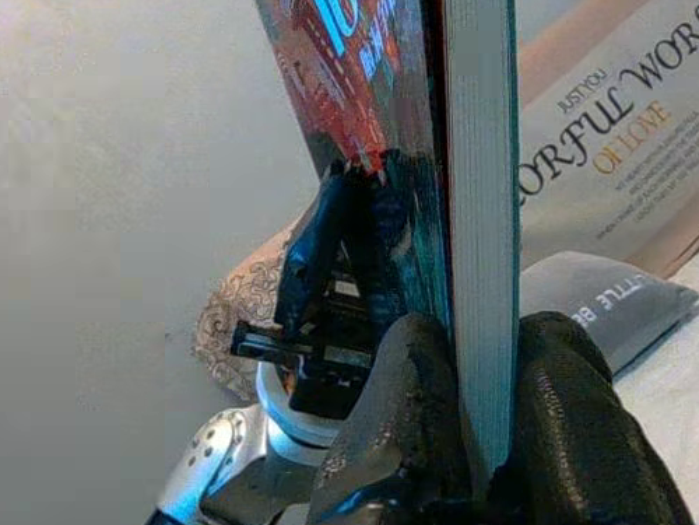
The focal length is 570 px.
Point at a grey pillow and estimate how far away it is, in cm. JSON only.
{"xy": [624, 305], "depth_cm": 74.2}
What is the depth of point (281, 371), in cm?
24.9
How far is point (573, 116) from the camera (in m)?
1.020
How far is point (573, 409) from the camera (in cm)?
6.5
